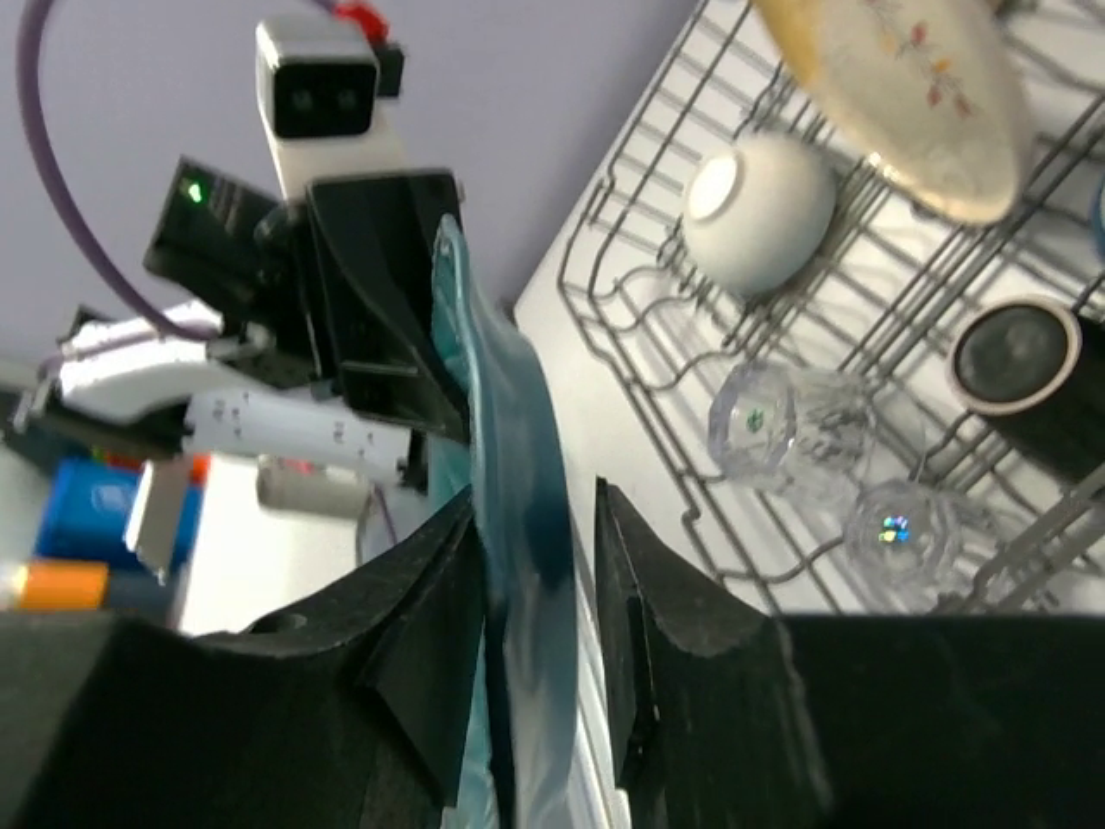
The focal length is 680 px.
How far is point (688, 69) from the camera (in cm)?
69.1
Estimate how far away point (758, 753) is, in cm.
3.1
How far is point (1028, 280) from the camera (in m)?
0.352
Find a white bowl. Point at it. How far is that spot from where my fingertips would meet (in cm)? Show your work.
Where the fingertips would meet: pixel (541, 495), depth ~ 14.9 cm
White bowl: pixel (757, 197), depth ~ 45.8 cm
Ahead = object depth - fingertip depth = 45.8 - 14.9 = 30.9 cm
Right of the fingertips ~ 13.5 cm
Down from the fingertips ~ -16.3 cm
Straight-line distance = sqrt(ahead**2 + right**2 + down**2) = sqrt(30.9**2 + 13.5**2 + (-16.3)**2) = 37.5 cm
